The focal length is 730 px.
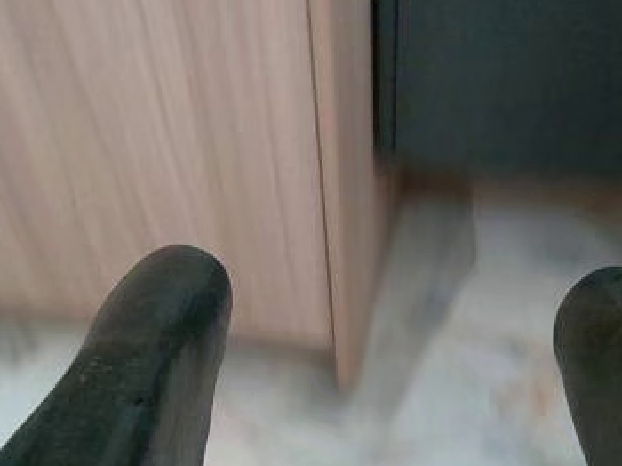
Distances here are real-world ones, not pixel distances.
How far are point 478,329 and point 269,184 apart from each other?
38.8cm

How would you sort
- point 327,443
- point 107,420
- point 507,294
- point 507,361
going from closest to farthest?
point 107,420 → point 327,443 → point 507,361 → point 507,294

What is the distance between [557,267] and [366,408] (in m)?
0.352

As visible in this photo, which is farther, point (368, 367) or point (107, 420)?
point (368, 367)

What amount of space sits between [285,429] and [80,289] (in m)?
0.283

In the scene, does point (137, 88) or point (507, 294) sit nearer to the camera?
point (137, 88)

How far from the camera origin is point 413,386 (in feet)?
2.801

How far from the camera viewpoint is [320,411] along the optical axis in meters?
0.838

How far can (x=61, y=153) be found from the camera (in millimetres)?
705

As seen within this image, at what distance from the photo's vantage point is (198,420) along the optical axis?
9.2 cm

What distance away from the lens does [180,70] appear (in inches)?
24.11

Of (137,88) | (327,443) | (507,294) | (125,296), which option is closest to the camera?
(125,296)

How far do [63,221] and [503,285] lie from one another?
22.16 inches

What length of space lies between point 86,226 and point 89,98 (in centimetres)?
16.3

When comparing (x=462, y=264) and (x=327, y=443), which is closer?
(x=327, y=443)

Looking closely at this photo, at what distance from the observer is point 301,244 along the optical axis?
707mm

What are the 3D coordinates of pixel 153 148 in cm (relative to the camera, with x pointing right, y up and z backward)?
(-14.3, 7.6, -67.4)

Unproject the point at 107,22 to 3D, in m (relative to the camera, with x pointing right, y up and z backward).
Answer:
(-0.163, 0.169, -0.599)

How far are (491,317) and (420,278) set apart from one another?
11.6cm

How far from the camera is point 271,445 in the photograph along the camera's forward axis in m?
0.808

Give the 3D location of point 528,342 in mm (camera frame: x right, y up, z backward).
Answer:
(273, -137, -890)

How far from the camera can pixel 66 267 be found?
2.672 feet

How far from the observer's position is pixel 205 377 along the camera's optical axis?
0.310 feet
